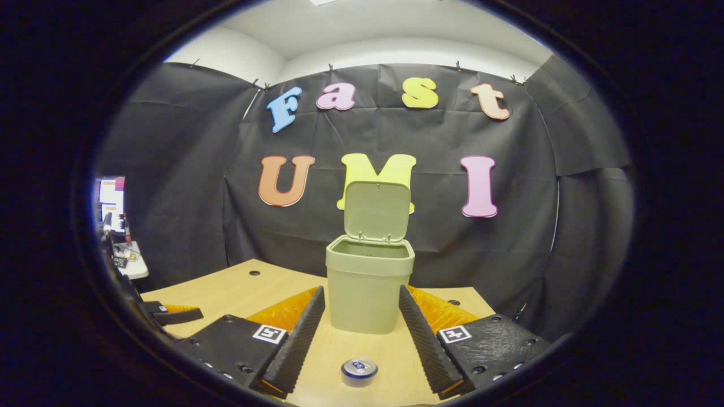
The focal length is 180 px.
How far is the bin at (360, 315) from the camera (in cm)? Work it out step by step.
True size ~ 18.9 cm
Edge pixels: (325, 254), (413, 259)
Apparent size = sqrt((413 - 325)**2 + (259 - 254)**2) = 88 px
Depth = focal length * true size / apparent size = 180 * 18.9 / 88 = 38.7 cm
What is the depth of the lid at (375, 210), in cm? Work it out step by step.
True size ~ 19.2 cm
Edge pixels: (344, 209), (408, 213)
Apparent size = sqrt((408 - 344)**2 + (213 - 209)**2) = 64 px
Depth = focal length * true size / apparent size = 180 * 19.2 / 64 = 54.0 cm
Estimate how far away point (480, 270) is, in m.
0.650
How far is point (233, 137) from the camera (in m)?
0.813
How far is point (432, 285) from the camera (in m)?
0.712
